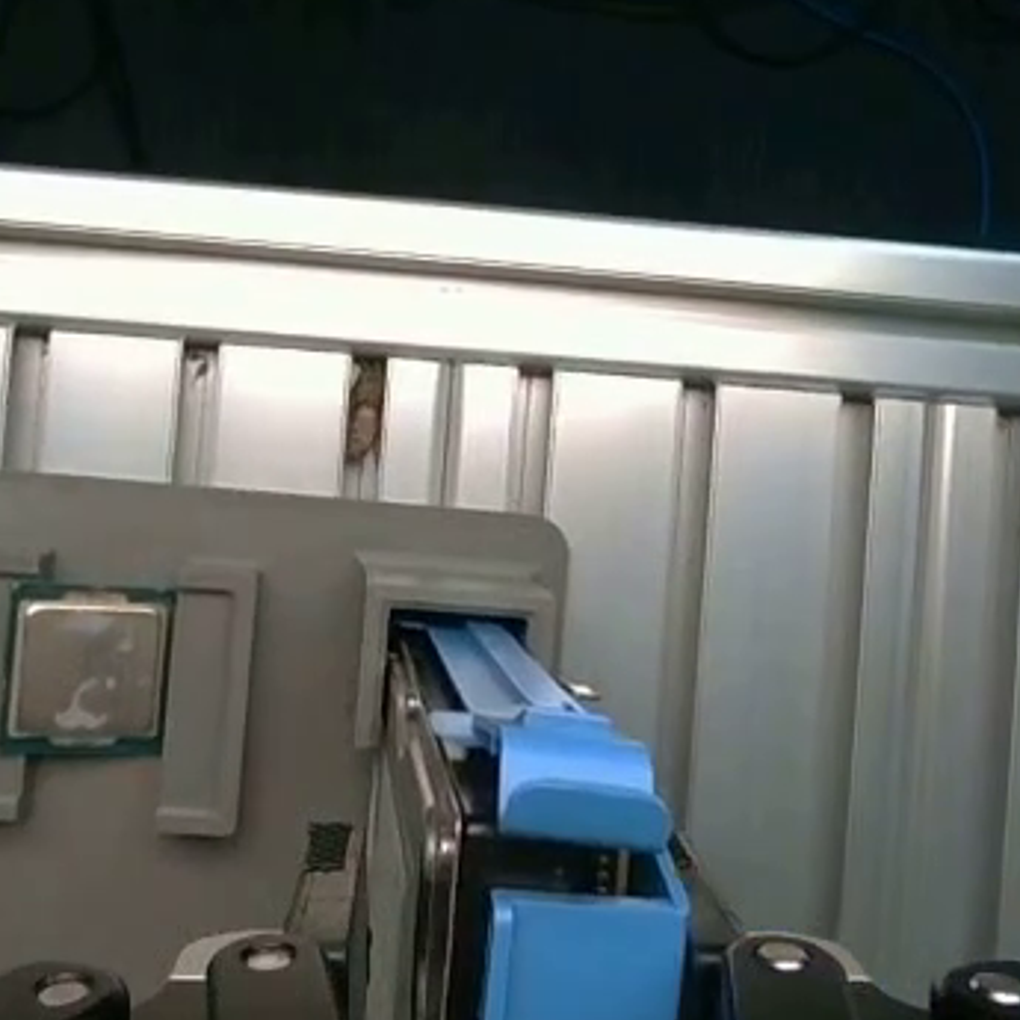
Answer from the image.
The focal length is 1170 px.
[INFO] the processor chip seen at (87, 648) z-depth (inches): 10.2
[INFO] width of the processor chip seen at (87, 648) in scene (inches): 1.3
